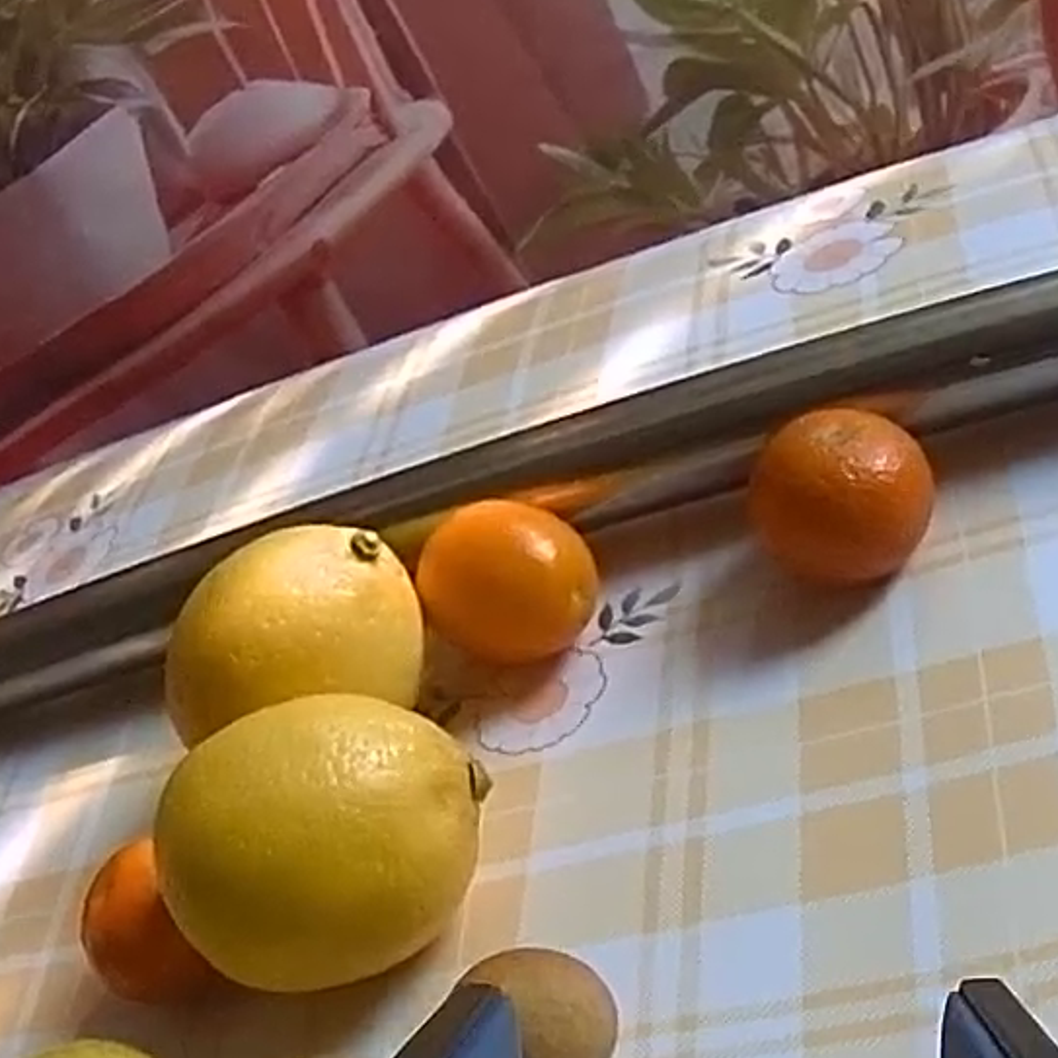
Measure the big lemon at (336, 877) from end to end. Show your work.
Physical size ≈ 5.1 cm
Opposite edges: (285, 701), (365, 976)
Size in the image = √((365 − 285)² + (976 − 701)²) = 286 px
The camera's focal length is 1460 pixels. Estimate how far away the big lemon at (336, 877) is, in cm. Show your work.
Depth = focal length × physical size / size in the image = 1460 × 5.1 / 286 = 26.0 cm
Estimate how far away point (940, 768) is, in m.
0.260
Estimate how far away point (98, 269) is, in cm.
66.7
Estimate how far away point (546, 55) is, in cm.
75.2
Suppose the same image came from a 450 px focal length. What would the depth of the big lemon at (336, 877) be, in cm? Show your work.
Depth = focal length × physical size / size in the image = 450 × 5.1 / 286 = 8.0 cm
